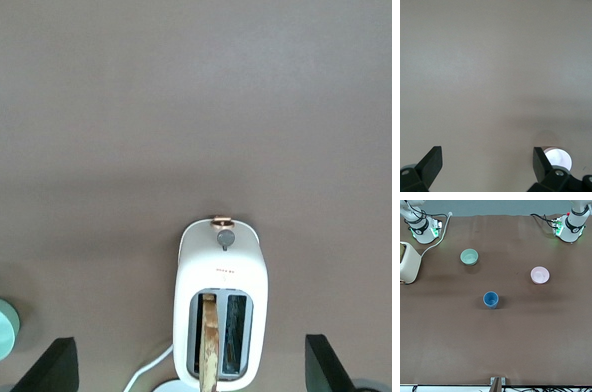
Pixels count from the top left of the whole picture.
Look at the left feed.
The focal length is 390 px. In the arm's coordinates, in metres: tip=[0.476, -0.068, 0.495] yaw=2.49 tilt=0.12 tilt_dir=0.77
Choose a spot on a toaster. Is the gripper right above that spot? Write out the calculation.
Toaster: at (222, 305)
Where the gripper would land: (213, 169)
Gap right in the picture ~ 0.013 m
Gap up in the picture ~ -0.169 m
Picture right, in the arm's axes = (cos(yaw), sin(yaw)) = (cos(2.49), sin(2.49)) = (-0.795, 0.606)
Picture up, in the arm's axes = (-sin(yaw), cos(yaw)) = (-0.606, -0.795)
Move = gap right * picture right + gap up * picture up = 0.013 * (-0.795, 0.606) + (-0.169) * (-0.606, -0.795) = (0.092, 0.142) m
Goal = tip + move = (0.476, -0.068) + (0.092, 0.142) = (0.568, 0.074) m
Distance to move = sqrt(0.092**2 + 0.142**2) = 0.169 m
Lined up (within 0.02 m)? 0.169 >= 0.02, so no
